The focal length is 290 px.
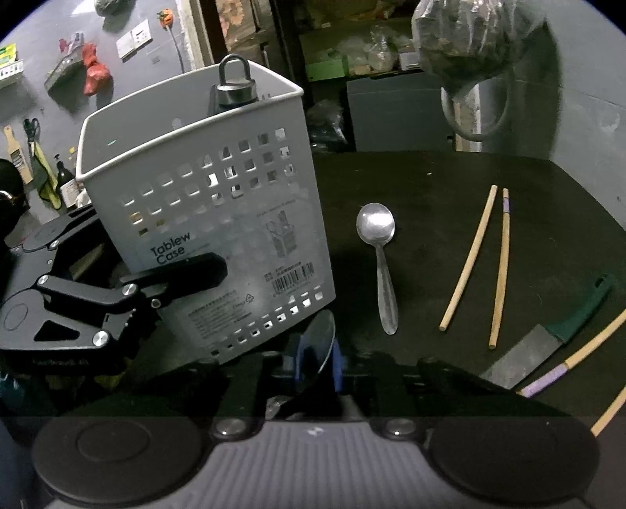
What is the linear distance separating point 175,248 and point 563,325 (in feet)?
0.776

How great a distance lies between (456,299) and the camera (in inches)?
7.06

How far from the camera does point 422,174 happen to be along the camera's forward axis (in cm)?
37.4

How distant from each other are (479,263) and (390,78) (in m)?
0.960

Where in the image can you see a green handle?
[579,316]

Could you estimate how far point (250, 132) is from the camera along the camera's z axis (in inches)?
4.80

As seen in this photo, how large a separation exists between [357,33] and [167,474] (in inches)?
82.56

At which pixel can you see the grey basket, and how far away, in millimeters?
[204,219], 131 millimeters

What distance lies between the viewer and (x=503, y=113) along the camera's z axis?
0.480 meters

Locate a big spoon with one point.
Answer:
(319,341)

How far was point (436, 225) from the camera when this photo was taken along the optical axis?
264 mm

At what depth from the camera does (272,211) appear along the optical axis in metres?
0.149

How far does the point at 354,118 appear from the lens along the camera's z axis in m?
1.008

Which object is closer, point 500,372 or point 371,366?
point 371,366

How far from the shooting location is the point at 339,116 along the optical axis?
1.594m

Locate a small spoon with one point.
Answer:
(378, 251)

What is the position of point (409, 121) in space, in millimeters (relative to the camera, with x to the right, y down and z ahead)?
(344, -564, 956)

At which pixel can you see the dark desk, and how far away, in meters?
(430, 188), 0.332 meters

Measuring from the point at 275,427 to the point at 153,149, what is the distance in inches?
4.48

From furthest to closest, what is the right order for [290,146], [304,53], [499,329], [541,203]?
[304,53] > [541,203] > [499,329] > [290,146]

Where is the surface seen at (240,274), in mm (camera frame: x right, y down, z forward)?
(-42, 1, 155)

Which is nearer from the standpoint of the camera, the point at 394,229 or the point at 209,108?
the point at 209,108
